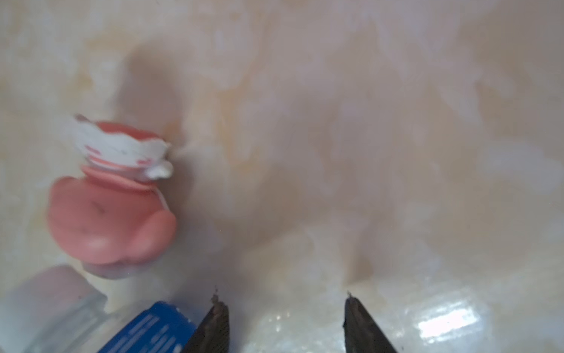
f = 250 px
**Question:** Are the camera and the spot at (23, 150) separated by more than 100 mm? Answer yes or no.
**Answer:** yes

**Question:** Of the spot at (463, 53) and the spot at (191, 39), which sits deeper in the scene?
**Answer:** the spot at (191, 39)

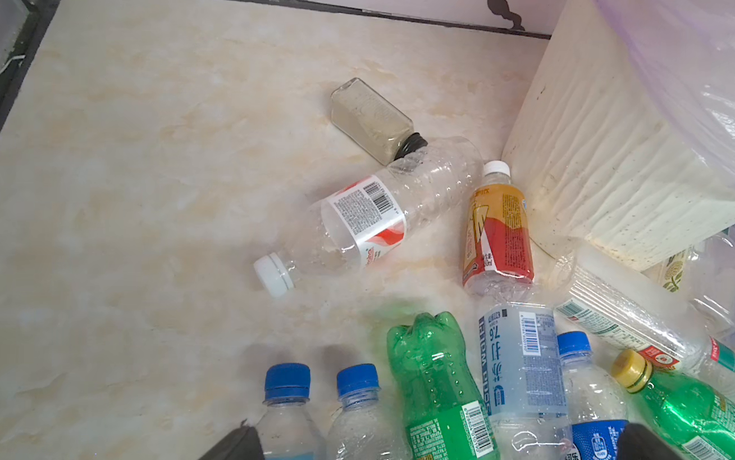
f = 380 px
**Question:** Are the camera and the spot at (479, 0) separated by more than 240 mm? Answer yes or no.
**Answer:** yes

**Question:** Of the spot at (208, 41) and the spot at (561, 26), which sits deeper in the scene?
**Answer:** the spot at (208, 41)

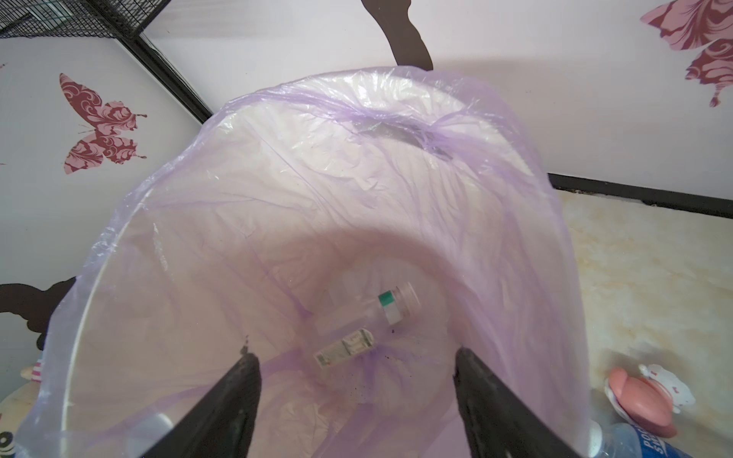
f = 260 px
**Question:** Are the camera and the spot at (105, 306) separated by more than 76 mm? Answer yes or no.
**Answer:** yes

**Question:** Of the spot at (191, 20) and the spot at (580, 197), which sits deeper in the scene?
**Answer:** the spot at (191, 20)

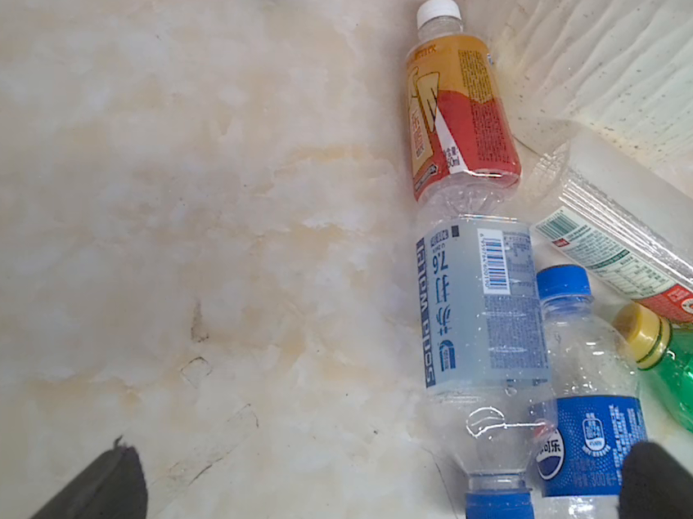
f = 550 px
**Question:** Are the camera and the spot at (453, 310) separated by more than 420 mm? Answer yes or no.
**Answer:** no

